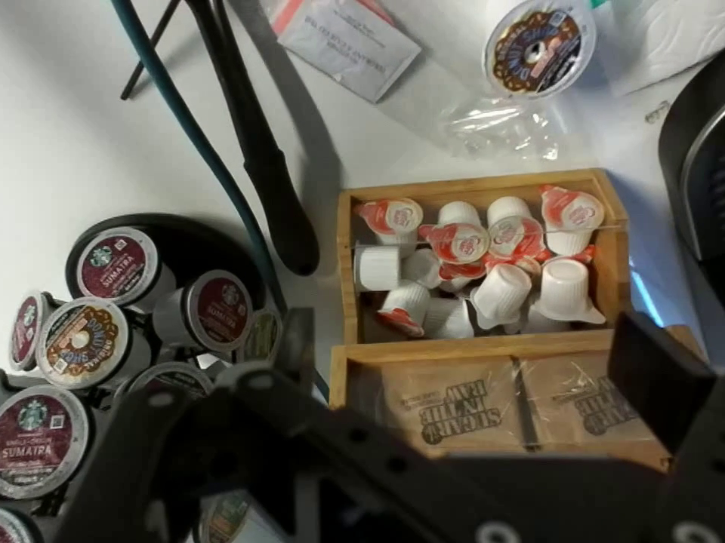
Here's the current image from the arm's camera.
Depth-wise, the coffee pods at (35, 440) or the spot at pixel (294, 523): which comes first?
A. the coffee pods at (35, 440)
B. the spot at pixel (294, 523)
B.

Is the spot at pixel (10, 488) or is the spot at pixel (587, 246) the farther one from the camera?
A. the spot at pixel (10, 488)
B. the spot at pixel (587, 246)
B.

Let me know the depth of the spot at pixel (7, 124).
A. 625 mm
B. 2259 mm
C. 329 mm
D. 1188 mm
C.

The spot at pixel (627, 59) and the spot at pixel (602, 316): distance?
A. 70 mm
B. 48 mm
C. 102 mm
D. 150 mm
D.

